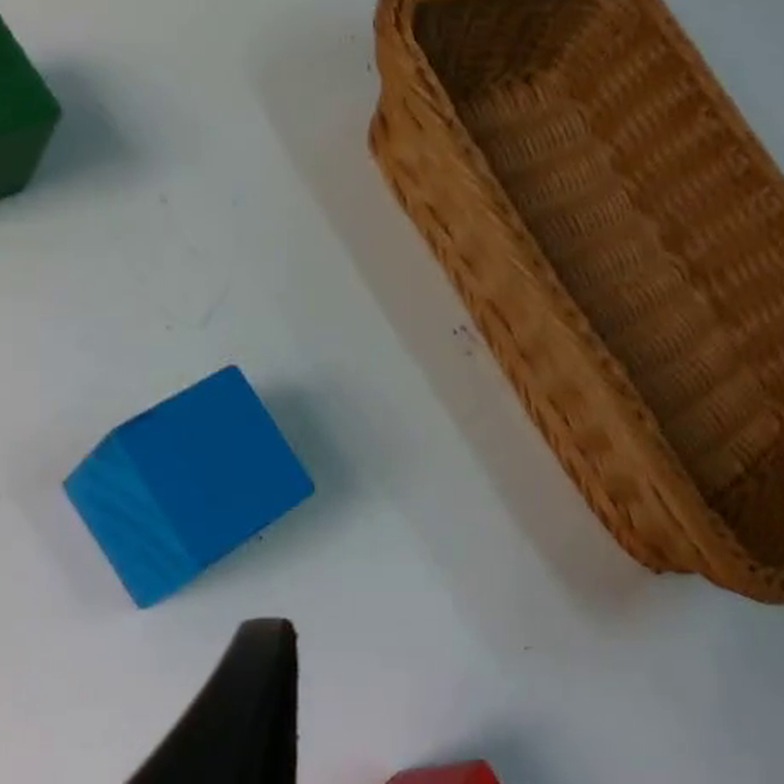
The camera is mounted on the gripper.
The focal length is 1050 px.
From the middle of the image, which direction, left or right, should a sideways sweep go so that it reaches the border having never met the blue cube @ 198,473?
right
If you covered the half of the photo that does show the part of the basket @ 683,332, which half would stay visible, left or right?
left
